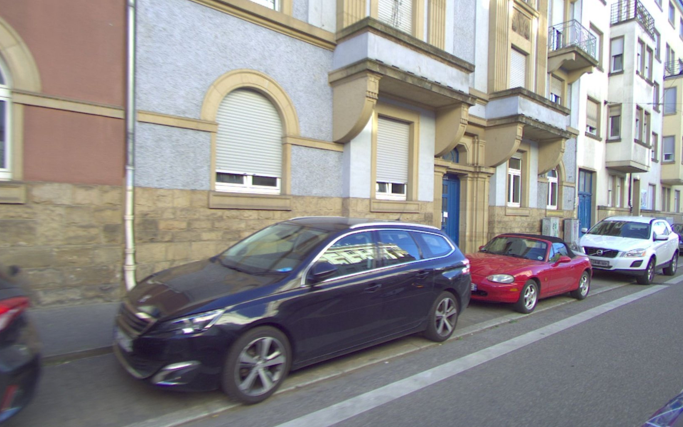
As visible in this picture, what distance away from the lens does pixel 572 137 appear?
17.9 m

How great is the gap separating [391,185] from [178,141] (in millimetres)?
6061

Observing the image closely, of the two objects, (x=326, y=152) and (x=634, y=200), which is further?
(x=634, y=200)

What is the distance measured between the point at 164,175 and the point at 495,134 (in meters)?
10.2

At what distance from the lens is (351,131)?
8.76 meters

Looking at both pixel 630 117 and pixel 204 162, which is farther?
pixel 630 117

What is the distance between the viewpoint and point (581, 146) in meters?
18.5

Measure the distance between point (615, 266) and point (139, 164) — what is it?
437 inches

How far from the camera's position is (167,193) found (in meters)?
6.63

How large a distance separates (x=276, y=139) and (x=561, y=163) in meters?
13.8

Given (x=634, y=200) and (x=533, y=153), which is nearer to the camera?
(x=533, y=153)

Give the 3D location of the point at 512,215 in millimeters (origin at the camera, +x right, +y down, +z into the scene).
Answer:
(5697, 63, 13943)

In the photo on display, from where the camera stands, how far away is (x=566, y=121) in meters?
14.8

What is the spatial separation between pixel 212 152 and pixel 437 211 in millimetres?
6695

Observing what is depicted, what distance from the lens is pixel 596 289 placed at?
366 inches

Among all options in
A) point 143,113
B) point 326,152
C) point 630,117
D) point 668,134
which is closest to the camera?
point 143,113

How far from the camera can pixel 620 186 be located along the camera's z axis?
22303mm

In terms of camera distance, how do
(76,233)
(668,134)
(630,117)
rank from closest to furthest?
(76,233)
(630,117)
(668,134)

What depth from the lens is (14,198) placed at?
208 inches

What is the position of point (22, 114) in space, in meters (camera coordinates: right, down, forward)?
(-4.27, -1.28, 5.40)

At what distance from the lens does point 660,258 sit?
10.9m

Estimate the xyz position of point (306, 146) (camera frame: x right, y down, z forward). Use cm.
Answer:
(-73, -134, 856)

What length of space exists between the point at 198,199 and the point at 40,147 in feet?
7.61
